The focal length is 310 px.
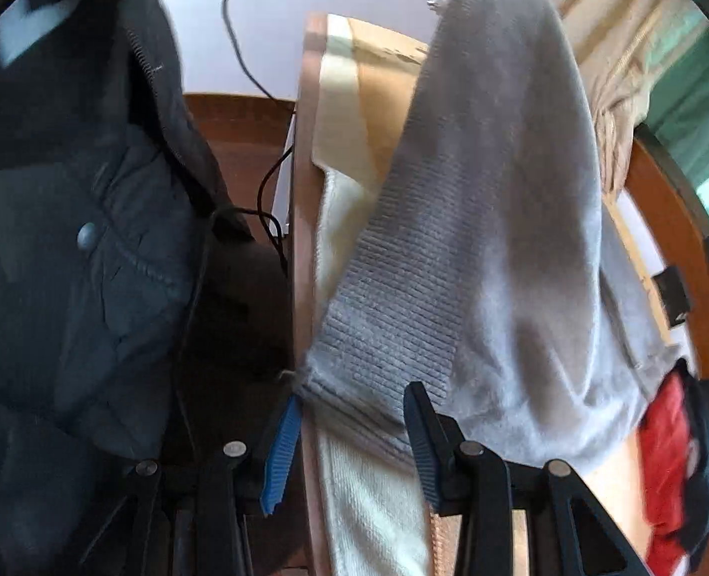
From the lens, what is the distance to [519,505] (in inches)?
2.27

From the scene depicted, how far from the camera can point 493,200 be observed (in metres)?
0.166

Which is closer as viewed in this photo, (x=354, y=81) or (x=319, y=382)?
(x=319, y=382)

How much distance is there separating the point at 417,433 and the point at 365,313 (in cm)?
6.3

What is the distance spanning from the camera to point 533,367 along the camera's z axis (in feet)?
0.516

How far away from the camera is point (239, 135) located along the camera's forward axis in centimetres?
117.5

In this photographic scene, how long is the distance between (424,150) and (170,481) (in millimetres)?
193

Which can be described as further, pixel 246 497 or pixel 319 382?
pixel 319 382

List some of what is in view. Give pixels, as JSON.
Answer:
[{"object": "dark padded jacket", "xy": [84, 271]}]

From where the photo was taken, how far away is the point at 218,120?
1.150m

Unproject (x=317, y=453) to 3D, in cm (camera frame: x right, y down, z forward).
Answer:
(-1.6, 7.2, 11.9)

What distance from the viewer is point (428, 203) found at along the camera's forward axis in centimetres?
15.8

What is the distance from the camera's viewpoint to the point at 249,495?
0.058 metres

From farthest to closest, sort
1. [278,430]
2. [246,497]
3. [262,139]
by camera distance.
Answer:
[262,139], [278,430], [246,497]

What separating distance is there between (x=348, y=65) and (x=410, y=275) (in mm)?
311

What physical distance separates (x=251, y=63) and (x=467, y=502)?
4.538 ft

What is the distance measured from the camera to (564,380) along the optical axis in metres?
0.153

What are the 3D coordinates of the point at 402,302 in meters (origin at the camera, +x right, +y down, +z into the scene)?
(0.023, 0.007, 0.143)
